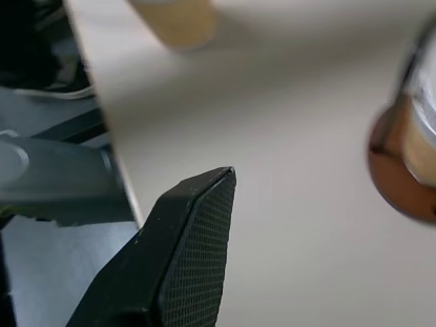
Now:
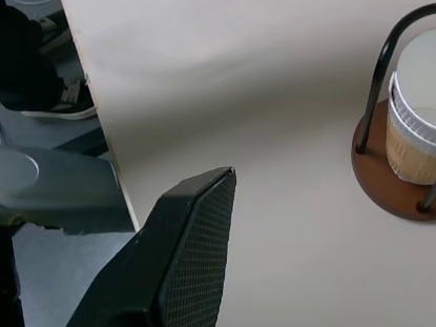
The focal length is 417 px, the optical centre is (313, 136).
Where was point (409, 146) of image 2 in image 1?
[432, 150]
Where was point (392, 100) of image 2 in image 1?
[417, 102]
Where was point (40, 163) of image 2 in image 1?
[30, 154]
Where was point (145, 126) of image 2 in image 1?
[142, 118]
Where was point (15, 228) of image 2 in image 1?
[3, 221]
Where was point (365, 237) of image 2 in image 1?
[377, 243]
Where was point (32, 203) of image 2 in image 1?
[22, 195]
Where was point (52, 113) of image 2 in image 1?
[46, 91]
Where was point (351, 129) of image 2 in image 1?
[365, 126]
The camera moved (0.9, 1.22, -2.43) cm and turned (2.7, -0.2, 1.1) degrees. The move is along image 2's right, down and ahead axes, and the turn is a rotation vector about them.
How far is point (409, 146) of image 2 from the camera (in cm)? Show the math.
In image 1: (432, 150)
Lens distortion: small
With the camera's turn undone = (432, 150) rotated by (-2.7, 0.2, -1.1) degrees = (434, 167)
Parallax in x = 434 - 409 = 25 px
Pixels from centre = 434 - 313 = 121 px
Depth = (focal length · move right - pixels from centre · move ahead) / parallax = (417 · 0.9 - 121 · (-2.43)) / 25 = (375.3 - (-294.03)) / 25 = 669.33 / 25 = 26.8 cm
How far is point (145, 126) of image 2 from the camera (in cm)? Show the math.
In image 1: (142, 118)
Lens distortion: small
With the camera's turn undone = (142, 118) rotated by (-2.7, 0.2, -1.1) degrees = (144, 141)
Parallax in y = 141 - 126 = 15 px
Pixels from centre = 141 - 136 = 5 px
Depth = (focal length · move down - pixels from centre · move ahead) / parallax = (417 · 1.22 - 5 · (-2.43)) / 15 = (508.74 - (-12.15)) / 15 = 520.89 / 15 = 34.7 cm
